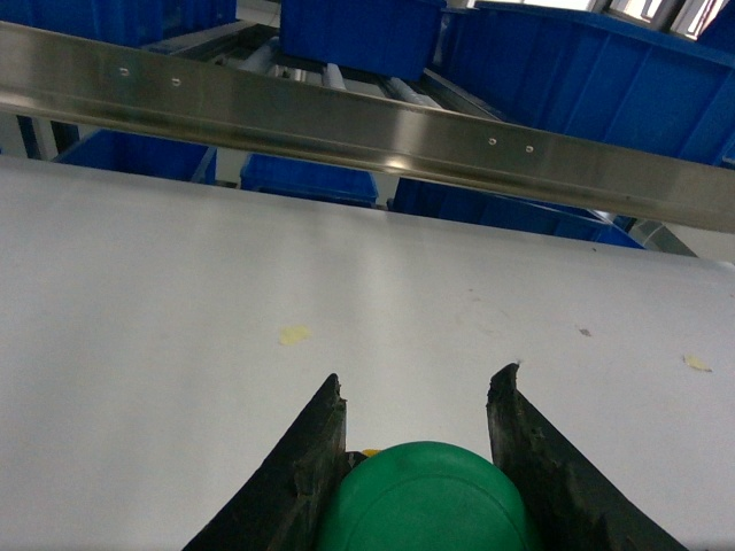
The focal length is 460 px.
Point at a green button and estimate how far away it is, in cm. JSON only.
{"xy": [426, 501], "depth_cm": 7.1}
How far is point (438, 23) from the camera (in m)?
0.968
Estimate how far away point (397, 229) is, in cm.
67.2
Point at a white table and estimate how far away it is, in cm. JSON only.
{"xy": [230, 286], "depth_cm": 50.3}
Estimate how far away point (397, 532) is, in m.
0.068
